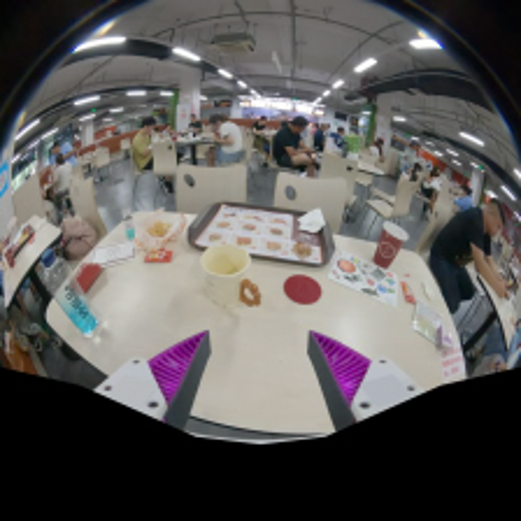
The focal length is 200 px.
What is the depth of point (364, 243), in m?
0.647
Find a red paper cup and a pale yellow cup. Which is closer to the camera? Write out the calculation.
Red paper cup: pixel (391, 240), depth ~ 48.2 cm
Pale yellow cup: pixel (224, 266), depth ~ 41.5 cm
Compare the depths: 41.5 < 48.2
Closer to the camera: pale yellow cup
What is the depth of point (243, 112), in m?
5.967
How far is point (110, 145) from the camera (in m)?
4.083
